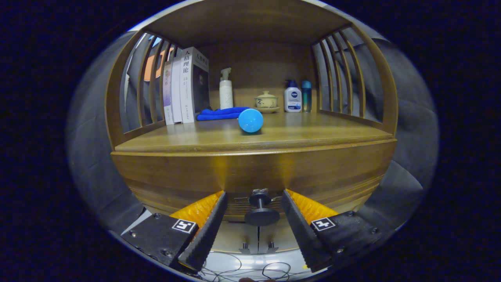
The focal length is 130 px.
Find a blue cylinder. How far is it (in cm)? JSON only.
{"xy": [251, 120], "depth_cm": 15.3}
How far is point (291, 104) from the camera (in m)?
0.405
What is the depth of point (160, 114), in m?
0.284
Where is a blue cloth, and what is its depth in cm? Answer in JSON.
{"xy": [230, 112], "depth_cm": 31.9}
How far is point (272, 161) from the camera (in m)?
0.122
